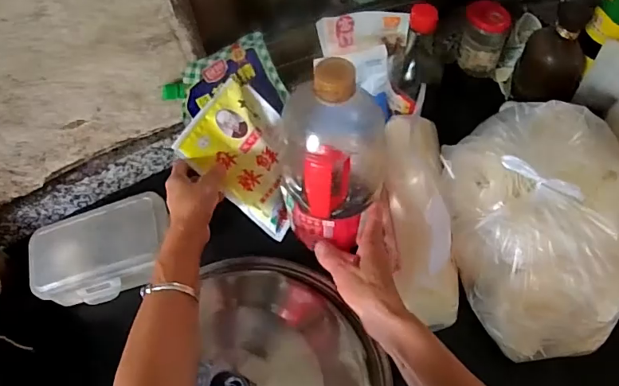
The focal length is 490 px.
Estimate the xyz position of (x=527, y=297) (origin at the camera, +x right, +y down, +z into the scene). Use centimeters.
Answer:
(21.7, 10.0, 44.3)

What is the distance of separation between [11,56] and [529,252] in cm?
58.3

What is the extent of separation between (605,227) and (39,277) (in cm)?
68.3

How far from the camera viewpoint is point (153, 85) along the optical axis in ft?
1.956

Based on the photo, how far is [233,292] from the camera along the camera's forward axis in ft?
2.126

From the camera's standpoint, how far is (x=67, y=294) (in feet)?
1.875

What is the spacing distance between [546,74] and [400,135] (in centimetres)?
26.1

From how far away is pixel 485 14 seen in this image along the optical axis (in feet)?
2.087

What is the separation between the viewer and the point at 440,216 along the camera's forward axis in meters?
0.512

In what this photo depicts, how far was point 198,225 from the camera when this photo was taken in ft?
1.601

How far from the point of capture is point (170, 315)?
0.416 metres

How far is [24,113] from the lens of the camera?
1.737ft

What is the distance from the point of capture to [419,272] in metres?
0.520

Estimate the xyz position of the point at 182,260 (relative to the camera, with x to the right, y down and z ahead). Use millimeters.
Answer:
(-123, 64, 457)

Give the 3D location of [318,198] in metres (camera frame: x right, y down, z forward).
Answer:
(0.009, 0.005, 0.491)
